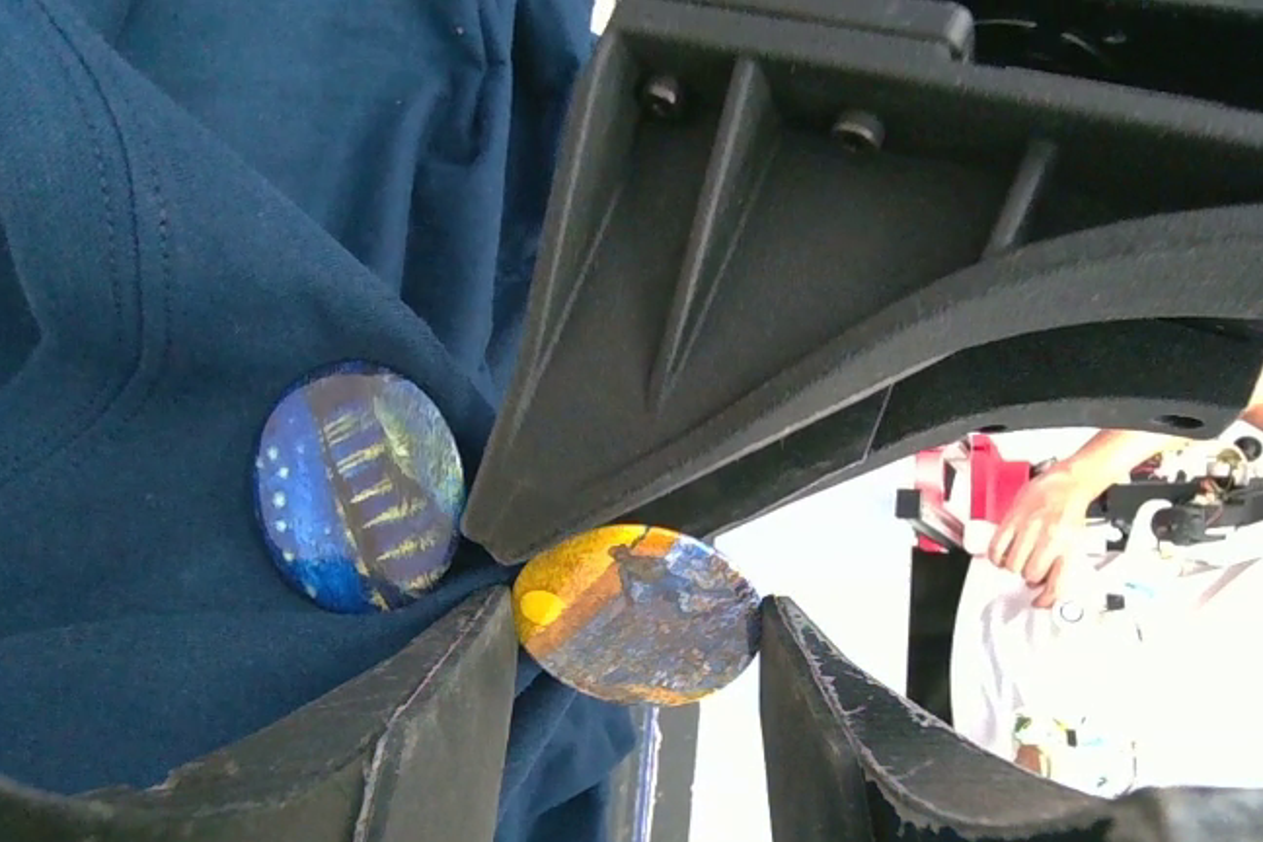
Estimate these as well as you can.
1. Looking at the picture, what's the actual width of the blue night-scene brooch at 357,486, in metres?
Something like 0.033 metres.
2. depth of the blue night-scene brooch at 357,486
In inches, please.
5.4 inches.
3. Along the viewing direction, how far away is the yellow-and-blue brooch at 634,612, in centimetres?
Maybe 14.3 centimetres.
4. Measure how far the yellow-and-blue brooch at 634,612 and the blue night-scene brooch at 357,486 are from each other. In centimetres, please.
Roughly 5.0 centimetres.
